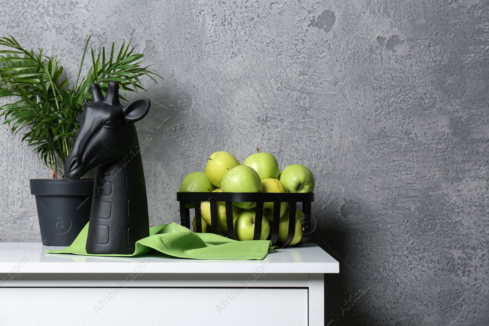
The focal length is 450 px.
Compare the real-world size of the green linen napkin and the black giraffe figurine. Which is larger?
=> The green linen napkin.
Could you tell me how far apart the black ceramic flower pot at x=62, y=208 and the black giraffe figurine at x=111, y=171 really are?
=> 21.8 cm.
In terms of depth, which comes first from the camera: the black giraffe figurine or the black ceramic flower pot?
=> The black giraffe figurine.
